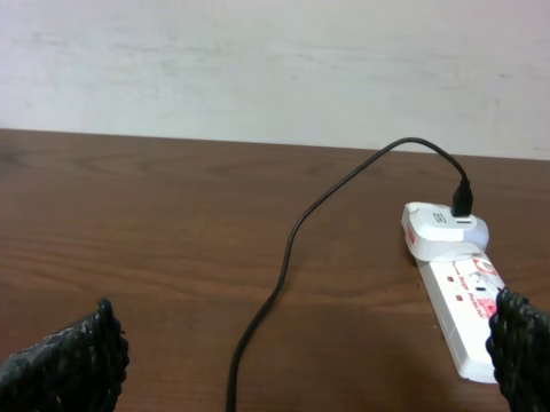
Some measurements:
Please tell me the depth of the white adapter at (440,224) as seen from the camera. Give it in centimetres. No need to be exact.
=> 33 cm
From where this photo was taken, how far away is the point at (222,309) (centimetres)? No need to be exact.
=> 32 cm
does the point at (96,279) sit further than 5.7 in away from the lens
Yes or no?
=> Yes
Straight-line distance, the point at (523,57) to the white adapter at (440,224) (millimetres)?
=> 360 mm
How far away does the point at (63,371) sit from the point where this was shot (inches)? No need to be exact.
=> 3 in
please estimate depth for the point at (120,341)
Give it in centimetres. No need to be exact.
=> 10 cm
